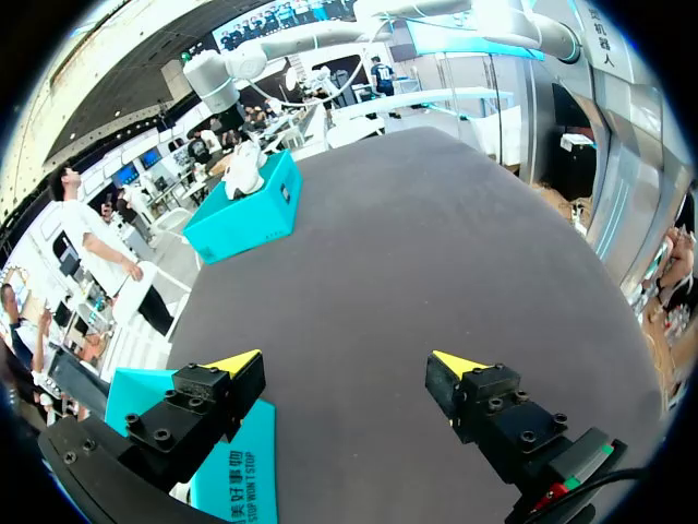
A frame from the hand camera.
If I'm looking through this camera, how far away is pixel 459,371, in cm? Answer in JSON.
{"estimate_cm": 7.7}
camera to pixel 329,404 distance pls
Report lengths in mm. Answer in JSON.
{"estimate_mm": 269}
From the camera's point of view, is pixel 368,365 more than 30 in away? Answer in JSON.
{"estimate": false}
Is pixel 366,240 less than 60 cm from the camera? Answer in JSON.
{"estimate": true}
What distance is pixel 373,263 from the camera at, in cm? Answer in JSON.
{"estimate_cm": 42.1}
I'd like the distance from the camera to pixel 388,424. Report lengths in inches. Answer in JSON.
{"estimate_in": 9.1}
